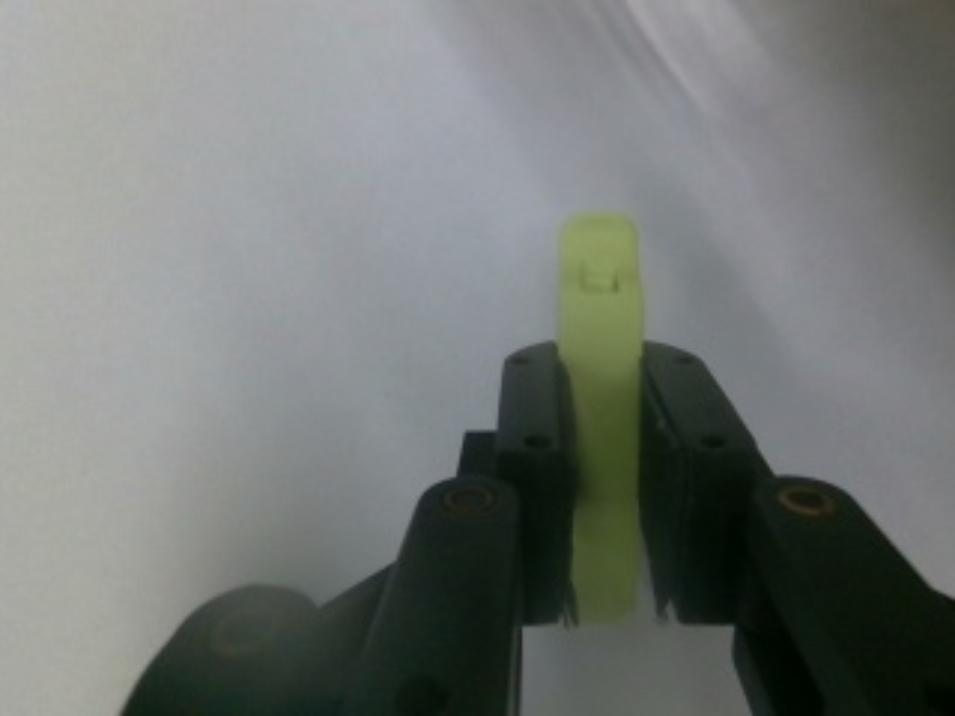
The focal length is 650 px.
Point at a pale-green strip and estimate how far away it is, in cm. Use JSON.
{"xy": [598, 296], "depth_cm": 8.3}
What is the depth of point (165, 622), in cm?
14.3
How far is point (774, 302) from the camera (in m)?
0.129
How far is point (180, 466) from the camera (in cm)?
14.5
